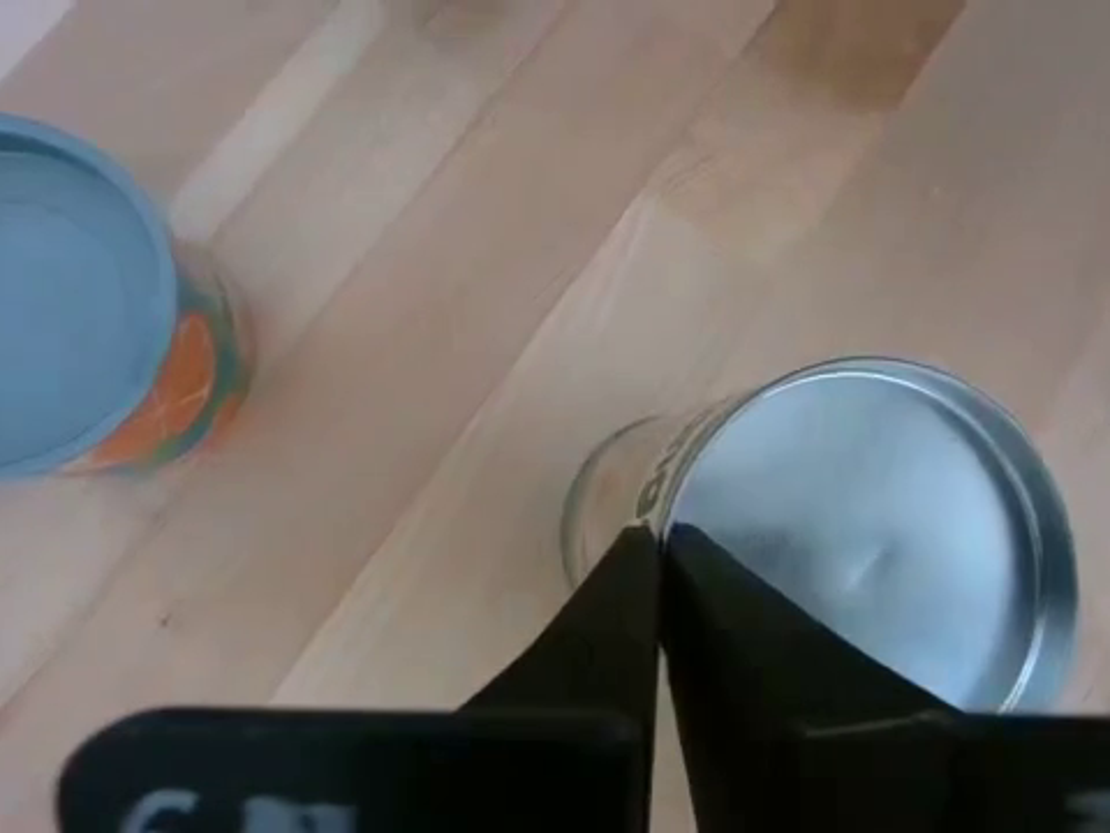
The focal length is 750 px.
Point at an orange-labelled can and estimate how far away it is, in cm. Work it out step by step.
Pixel: (10, 301)
Edges: (43, 126), (43, 475)
Apparent size = 475 - 126 = 349 px
Actual size ≈ 5.6 cm
Depth = focal length * actual size / apparent size = 750 * 5.6 / 349 = 12.0 cm
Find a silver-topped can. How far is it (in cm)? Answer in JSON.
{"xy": [854, 544], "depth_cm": 12.0}
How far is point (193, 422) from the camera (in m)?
0.155
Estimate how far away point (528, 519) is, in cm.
18.9
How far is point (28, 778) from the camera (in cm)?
16.9
